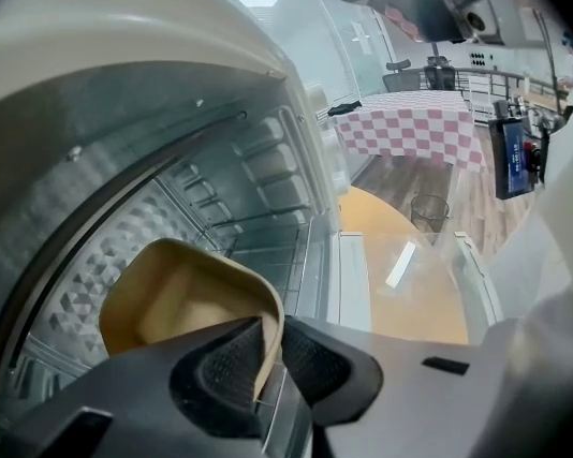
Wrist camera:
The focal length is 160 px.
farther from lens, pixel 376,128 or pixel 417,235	pixel 376,128
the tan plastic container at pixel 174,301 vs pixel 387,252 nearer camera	the tan plastic container at pixel 174,301
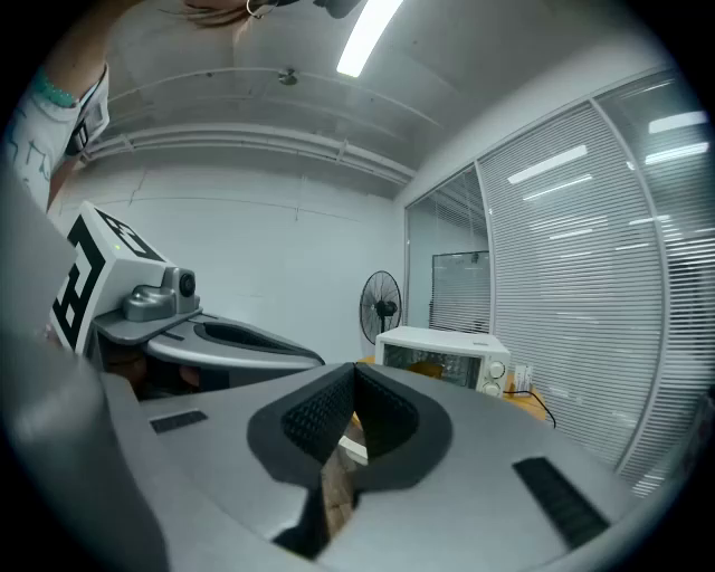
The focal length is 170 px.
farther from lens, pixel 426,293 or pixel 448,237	pixel 426,293
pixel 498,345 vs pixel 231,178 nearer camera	pixel 498,345
